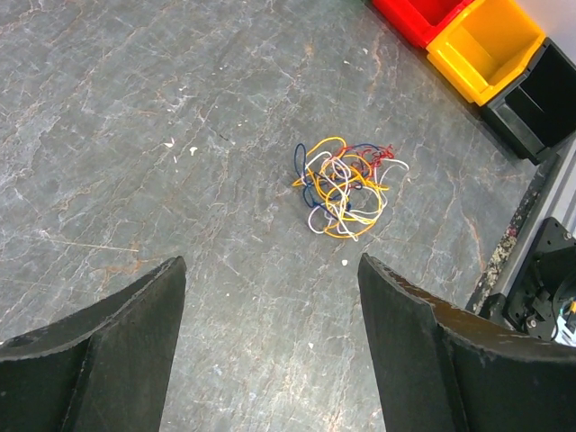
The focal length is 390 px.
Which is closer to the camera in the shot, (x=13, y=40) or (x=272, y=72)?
(x=13, y=40)

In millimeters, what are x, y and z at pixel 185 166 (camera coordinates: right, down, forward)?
(-106, -52, 397)

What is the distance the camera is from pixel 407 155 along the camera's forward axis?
0.525 m

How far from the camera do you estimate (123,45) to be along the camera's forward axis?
16.48 inches

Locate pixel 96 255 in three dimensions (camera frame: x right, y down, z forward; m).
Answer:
(-0.169, 0.035, 0.336)

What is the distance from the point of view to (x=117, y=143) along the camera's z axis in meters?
0.378

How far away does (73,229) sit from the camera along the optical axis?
33.6cm

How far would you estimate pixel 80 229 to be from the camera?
13.33 inches

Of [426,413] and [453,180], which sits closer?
[426,413]

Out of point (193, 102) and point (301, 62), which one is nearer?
point (193, 102)

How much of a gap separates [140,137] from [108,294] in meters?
0.160

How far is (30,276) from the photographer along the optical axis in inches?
12.26

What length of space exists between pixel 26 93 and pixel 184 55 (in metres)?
0.170

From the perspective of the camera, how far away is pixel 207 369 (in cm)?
34.0

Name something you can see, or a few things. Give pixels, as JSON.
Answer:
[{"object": "cables", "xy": [344, 185]}]

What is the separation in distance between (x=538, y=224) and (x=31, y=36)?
0.688 m

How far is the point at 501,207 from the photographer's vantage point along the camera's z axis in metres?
0.562

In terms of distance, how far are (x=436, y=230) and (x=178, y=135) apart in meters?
0.334
